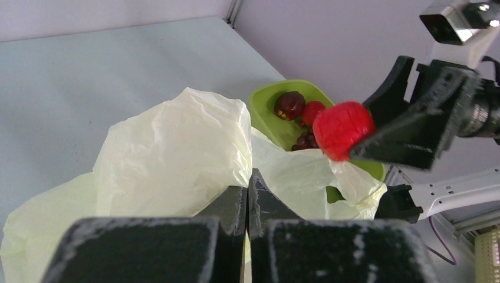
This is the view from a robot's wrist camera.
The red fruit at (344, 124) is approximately 7 centimeters in width.
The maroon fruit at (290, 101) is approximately 8 centimeters in width.
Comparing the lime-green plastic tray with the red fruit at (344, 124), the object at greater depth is the lime-green plastic tray.
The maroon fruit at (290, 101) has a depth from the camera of 67 centimeters.
